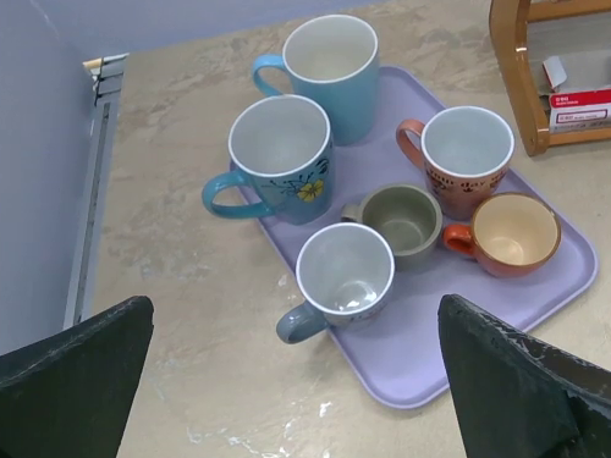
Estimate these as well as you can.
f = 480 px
Checking: how far is the medium blue cup located at column 280, row 143 from my camera right now? Use cm. Roughly is fine. Number only.
42
Camera-to-small orange cup located at column 513, row 233 range? Use cm. Roughly is fine. Number only.
39
Please work out how wide the small orange cup located at column 513, row 233 is. Use cm. Roughly is fine. Number only.
7
I'm trying to tell which is farther from the camera, the lavender tray or the large light blue cup located at column 329, row 58.
large light blue cup
